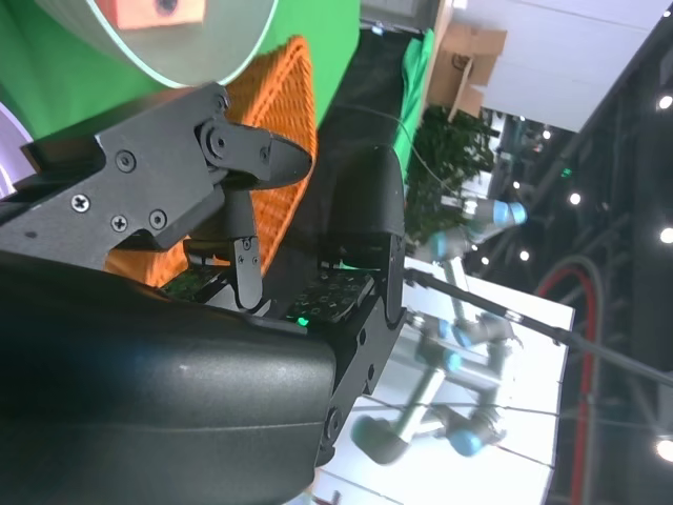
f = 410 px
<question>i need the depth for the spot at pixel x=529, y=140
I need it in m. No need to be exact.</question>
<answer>4.78 metres</answer>
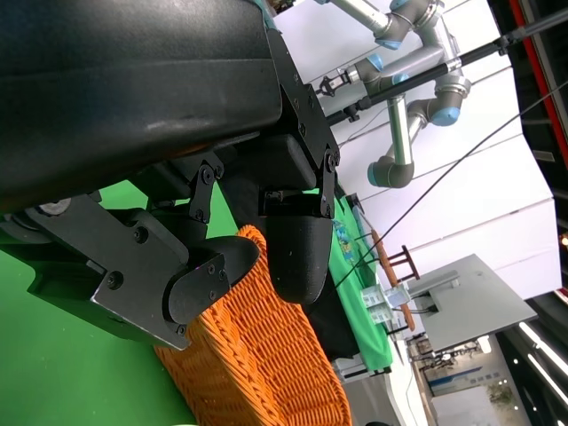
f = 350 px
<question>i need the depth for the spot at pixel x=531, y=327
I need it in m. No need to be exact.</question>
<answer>4.89 metres</answer>
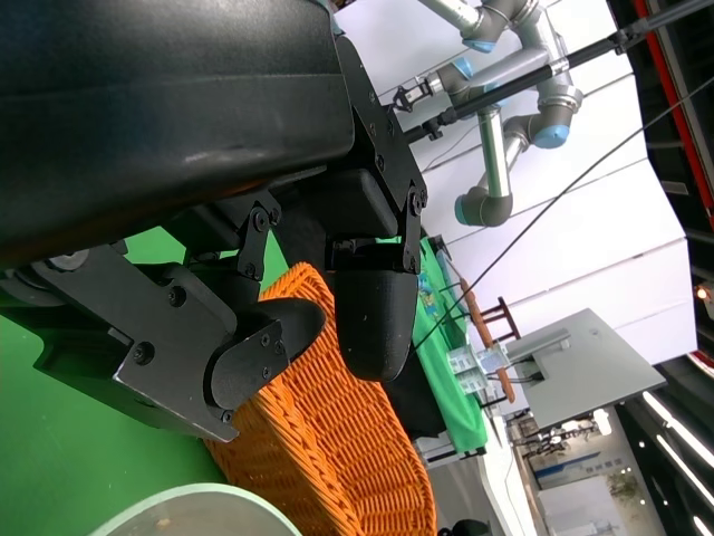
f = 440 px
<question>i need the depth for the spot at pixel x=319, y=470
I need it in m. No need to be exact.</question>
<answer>0.27 metres</answer>
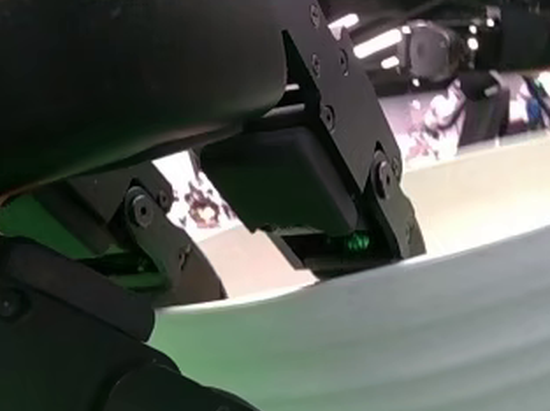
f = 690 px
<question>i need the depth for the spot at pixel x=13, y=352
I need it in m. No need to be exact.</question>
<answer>0.10 metres</answer>
